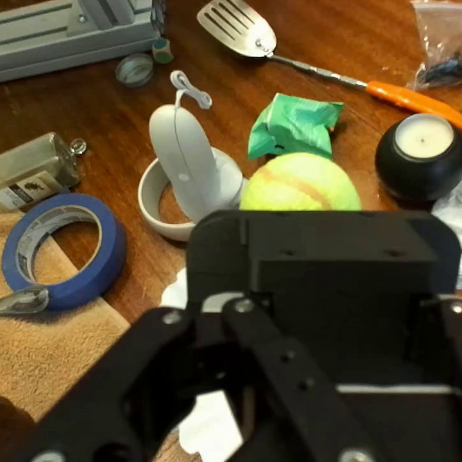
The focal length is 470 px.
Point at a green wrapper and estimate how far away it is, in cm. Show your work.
Position in the image: (294, 124)
Edge pixels: (253, 124), (330, 136)
Apparent size = √((330 − 253)² + (136 − 124)²) = 78 px
Physical size ≈ 6.6 cm
Depth = focal length × physical size / apparent size = 470 × 6.6 / 78 = 39.8 cm
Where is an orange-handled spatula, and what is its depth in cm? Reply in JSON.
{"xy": [420, 102], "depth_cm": 40.9}
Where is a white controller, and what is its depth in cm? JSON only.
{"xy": [193, 173], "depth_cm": 34.7}
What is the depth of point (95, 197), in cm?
42.5
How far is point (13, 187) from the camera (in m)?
0.45
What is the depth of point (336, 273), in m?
0.14
